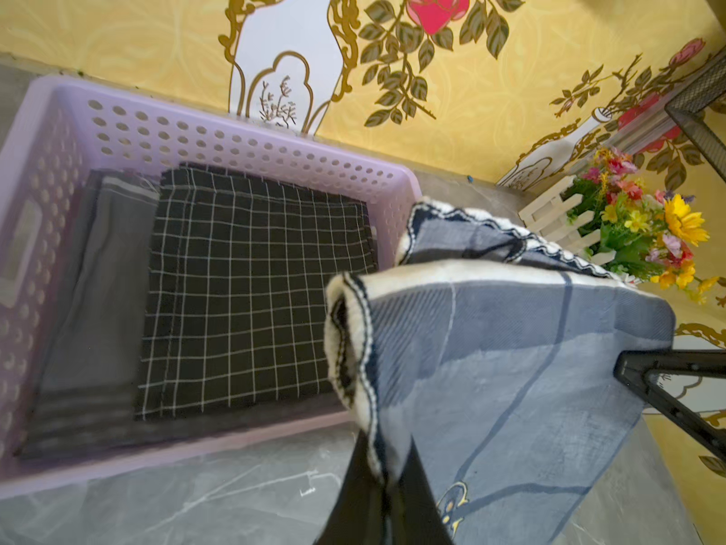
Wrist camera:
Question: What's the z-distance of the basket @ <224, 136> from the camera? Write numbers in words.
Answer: twelve inches

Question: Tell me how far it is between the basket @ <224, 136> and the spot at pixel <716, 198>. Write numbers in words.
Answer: thirty-one inches

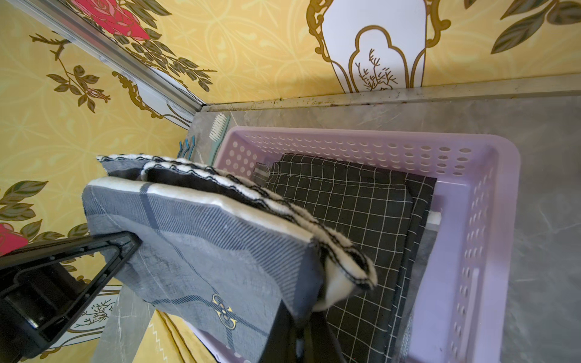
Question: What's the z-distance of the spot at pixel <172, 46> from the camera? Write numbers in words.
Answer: sixteen inches

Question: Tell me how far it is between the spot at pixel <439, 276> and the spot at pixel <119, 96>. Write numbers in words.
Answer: twenty-eight inches

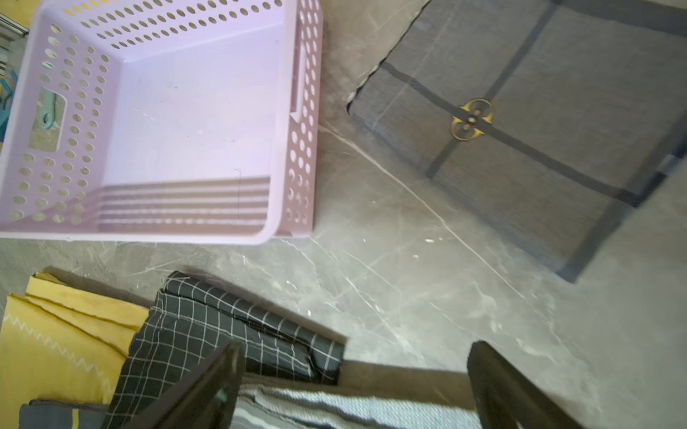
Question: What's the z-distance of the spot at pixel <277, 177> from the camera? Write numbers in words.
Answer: six inches

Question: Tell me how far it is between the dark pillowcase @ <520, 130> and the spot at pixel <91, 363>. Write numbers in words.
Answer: nineteen inches

